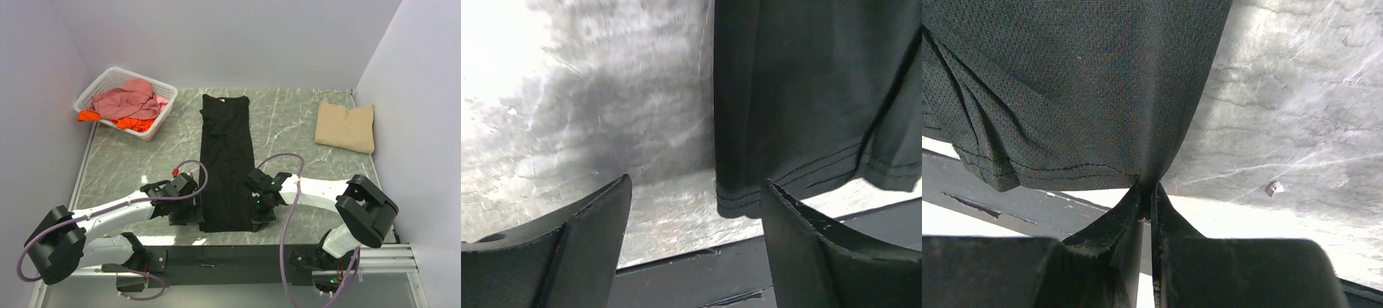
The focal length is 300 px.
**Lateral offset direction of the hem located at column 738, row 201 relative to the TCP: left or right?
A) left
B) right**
B) right

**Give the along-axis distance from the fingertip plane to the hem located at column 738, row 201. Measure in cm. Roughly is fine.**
1 centimeter

